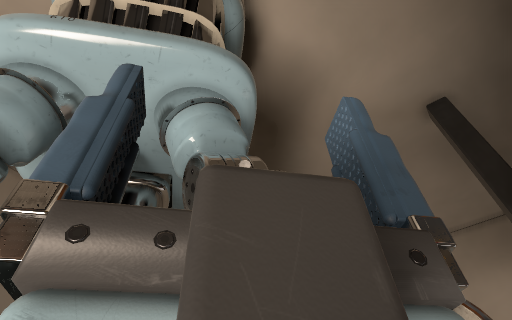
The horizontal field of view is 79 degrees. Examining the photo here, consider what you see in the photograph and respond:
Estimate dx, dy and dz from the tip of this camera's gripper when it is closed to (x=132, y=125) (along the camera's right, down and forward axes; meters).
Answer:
(-0.045, 0.013, -0.026)

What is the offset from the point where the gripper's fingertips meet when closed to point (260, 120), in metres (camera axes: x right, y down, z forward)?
(0.023, -0.116, 0.971)

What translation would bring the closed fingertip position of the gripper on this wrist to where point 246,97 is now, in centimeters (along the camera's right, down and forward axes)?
(-1.2, -9.2, 43.3)

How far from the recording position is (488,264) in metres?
1.490

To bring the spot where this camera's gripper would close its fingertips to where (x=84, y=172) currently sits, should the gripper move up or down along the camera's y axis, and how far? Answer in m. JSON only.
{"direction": "down", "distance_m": 0.031}

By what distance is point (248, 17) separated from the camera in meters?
0.882

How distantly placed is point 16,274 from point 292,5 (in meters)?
0.937

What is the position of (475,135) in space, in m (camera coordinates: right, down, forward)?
(0.659, -0.073, 0.929)

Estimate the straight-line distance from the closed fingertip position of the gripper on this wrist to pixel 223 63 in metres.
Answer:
0.419

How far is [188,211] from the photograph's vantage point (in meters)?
0.074

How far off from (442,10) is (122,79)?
1.043m

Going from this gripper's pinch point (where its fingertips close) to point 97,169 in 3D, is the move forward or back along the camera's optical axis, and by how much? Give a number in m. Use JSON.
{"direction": "back", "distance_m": 0.064}

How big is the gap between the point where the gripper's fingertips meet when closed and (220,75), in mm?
422

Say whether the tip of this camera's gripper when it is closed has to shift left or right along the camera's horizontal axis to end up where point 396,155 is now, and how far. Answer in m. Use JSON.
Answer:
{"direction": "right", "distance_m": 0.063}

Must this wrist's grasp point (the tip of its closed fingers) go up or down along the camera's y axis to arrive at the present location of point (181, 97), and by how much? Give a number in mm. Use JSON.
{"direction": "up", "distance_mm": 83}

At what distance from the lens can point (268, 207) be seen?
5.1cm

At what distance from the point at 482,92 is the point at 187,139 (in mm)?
1094

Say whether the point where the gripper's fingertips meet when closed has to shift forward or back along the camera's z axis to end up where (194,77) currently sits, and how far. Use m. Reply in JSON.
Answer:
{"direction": "forward", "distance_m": 0.395}

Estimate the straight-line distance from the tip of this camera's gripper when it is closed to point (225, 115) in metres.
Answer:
0.394

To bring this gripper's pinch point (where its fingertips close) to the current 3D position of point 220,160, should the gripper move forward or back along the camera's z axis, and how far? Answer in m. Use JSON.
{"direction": "forward", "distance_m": 0.302}
